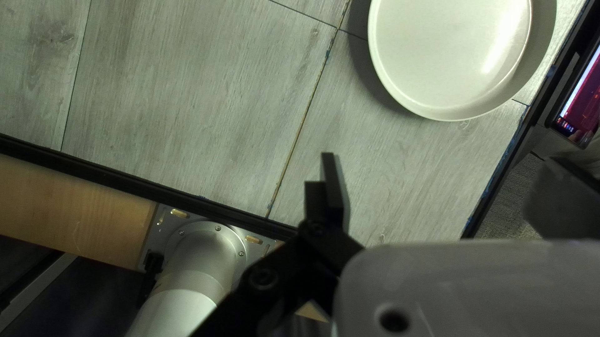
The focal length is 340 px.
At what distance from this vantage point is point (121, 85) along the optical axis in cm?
45.7

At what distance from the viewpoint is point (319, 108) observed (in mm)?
479

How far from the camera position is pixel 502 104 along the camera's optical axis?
1.529 feet

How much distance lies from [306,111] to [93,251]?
0.392 metres

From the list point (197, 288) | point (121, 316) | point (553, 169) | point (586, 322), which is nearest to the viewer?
point (586, 322)

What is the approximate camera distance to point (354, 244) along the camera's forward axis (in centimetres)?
10.0

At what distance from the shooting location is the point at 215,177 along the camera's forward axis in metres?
0.499

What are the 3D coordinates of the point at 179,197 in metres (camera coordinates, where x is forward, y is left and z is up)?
(0.496, 0.175, -0.043)

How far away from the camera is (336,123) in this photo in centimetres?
48.6

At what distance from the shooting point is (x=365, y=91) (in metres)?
0.477

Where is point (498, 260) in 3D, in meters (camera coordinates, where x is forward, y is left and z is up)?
(0.076, -0.045, -0.021)

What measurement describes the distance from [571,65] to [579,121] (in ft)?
0.338

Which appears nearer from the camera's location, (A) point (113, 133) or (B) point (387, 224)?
(A) point (113, 133)

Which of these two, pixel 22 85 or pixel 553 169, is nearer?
pixel 553 169

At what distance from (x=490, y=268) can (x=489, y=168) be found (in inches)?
20.05

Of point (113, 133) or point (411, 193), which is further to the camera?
point (411, 193)

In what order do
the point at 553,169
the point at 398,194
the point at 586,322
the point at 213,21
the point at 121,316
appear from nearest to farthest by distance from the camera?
the point at 586,322
the point at 553,169
the point at 213,21
the point at 398,194
the point at 121,316

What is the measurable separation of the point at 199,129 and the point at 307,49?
0.617ft

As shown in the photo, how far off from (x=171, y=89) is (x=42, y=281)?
536 mm

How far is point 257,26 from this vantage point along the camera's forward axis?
44.7 cm

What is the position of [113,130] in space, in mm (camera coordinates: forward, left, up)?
(473, 260, 53)

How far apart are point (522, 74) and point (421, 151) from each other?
0.558ft

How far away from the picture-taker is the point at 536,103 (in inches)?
19.47
